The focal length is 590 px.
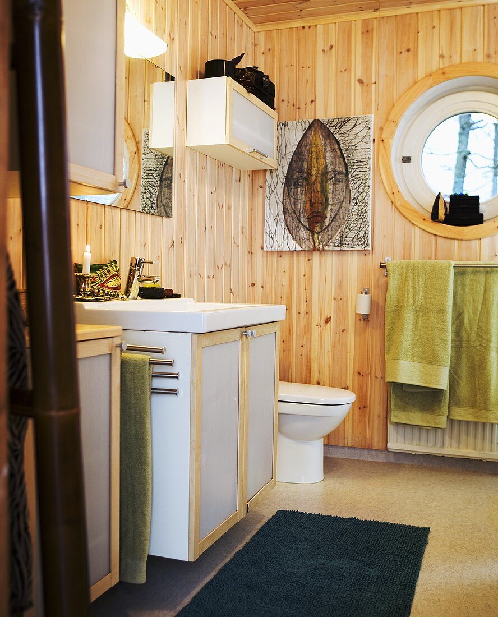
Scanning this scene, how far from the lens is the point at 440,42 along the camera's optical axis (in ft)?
10.3

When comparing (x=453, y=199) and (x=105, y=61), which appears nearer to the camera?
(x=105, y=61)

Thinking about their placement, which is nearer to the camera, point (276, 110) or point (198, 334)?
point (198, 334)

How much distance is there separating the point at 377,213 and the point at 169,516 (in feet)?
6.97

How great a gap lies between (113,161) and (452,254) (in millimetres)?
2086

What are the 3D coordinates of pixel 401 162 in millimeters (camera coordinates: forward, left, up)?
(3281, -842, 808)

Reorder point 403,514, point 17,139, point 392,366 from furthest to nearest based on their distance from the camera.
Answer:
point 392,366 → point 403,514 → point 17,139

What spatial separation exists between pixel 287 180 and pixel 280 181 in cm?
5

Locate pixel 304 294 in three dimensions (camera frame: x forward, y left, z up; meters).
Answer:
(3.43, -0.32, 0.08)

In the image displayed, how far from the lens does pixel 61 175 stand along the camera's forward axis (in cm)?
67

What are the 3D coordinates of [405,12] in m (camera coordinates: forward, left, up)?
(3.17, -0.83, 1.58)

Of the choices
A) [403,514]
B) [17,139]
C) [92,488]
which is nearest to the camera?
[17,139]

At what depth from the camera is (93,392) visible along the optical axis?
4.83ft

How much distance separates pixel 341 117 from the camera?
333 centimetres

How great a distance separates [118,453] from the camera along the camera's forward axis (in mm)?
1588

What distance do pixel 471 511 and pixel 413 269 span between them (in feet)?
3.90

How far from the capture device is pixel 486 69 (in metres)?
3.03

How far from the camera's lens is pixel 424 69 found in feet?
10.4

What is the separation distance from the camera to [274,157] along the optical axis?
3230 mm

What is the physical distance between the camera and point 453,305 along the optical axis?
9.91ft

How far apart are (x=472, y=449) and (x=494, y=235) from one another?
43.8 inches

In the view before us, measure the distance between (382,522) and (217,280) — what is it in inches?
56.2

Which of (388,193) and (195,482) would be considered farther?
(388,193)
